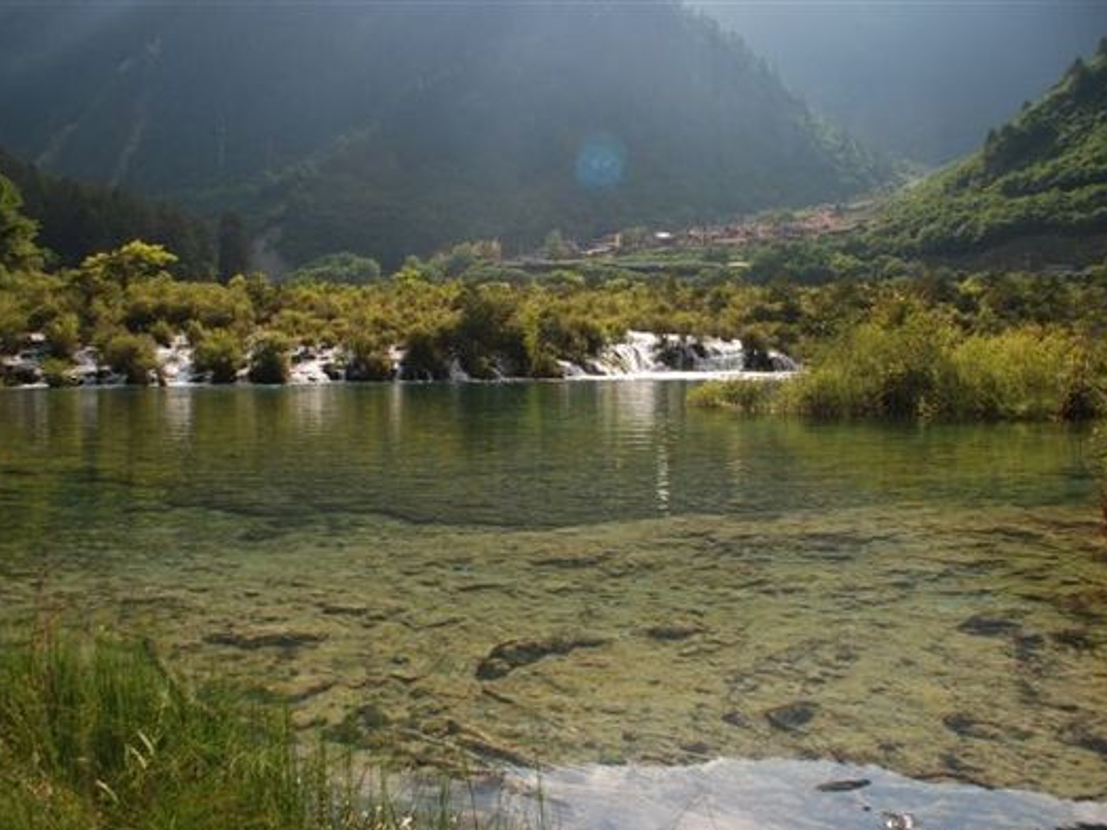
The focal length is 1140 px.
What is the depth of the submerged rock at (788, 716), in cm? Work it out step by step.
Edge pixels: (766, 720), (818, 706)
Real size ≈ 36.2 cm
Size in the image = sqrt((818 - 766)^2 + (720 - 706)^2) = 54 px
Depth = focal length * real size / size in the image = 1140 * 36.2 / 54 = 764.2 cm
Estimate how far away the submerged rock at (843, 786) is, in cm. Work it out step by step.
Edge pixels: (816, 787), (871, 782)
Real size ≈ 30.7 cm
Size in the image = sqrt((871 - 816)^2 + (787 - 782)^2) = 55 px
Depth = focal length * real size / size in the image = 1140 * 30.7 / 55 = 636.3 cm
